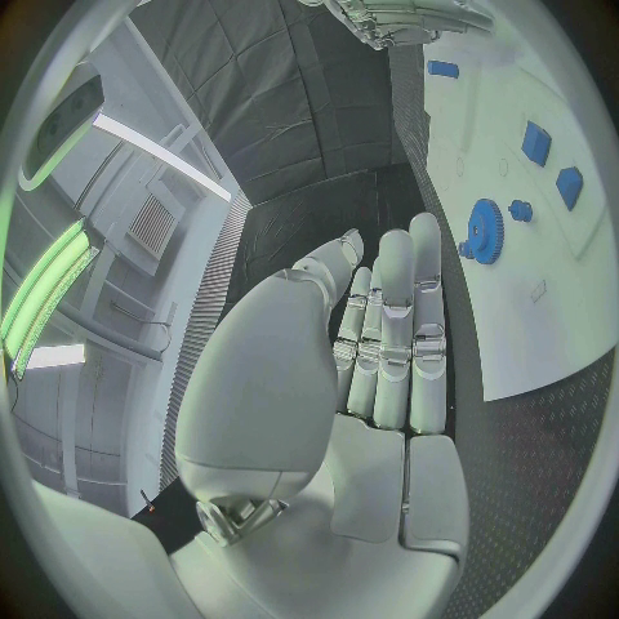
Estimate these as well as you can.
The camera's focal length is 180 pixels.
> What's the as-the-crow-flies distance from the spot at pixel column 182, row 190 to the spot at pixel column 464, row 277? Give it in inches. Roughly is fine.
Close to 104 inches.
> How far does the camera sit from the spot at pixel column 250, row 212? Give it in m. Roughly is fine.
Depth: 1.34 metres.
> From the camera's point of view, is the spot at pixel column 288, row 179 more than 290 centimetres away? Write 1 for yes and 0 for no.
0
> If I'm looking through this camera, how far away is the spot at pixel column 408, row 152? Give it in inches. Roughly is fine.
Roughly 15 inches.
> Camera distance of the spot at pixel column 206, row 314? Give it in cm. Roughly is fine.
It's 115 centimetres away.
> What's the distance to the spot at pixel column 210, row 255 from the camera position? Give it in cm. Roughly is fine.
That's 138 centimetres.
